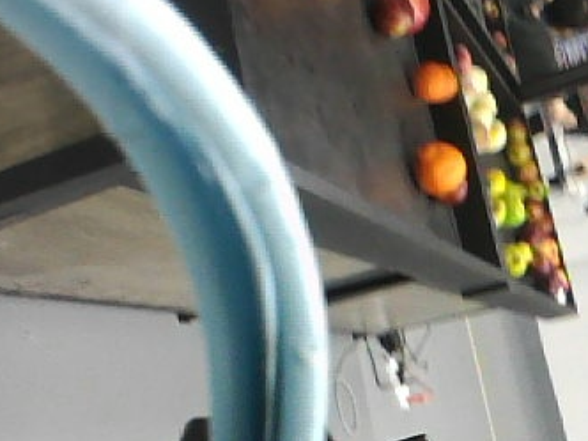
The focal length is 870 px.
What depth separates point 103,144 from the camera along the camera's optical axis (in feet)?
2.971

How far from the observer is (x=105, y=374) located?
173.5 cm

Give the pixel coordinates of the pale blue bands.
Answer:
(238, 224)

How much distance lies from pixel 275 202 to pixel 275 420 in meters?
0.022

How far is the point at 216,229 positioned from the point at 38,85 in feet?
3.084

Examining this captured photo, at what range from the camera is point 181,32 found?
0.253 feet

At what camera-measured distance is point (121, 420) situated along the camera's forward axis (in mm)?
1738

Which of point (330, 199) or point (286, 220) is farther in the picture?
point (330, 199)

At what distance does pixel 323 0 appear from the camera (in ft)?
4.571

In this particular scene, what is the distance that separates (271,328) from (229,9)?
30.75 inches

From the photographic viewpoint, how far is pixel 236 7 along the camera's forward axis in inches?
33.69

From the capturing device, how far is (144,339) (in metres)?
1.889

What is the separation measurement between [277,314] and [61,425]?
159.4 centimetres

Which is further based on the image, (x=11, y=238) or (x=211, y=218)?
(x=11, y=238)

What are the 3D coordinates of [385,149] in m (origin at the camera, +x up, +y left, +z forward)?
(0.120, -0.155, 1.504)

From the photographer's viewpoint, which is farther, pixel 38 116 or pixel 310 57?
pixel 310 57

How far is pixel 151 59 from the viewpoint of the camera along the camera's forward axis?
7.5 cm

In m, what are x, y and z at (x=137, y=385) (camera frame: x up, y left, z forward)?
(-0.348, 0.330, 1.822)
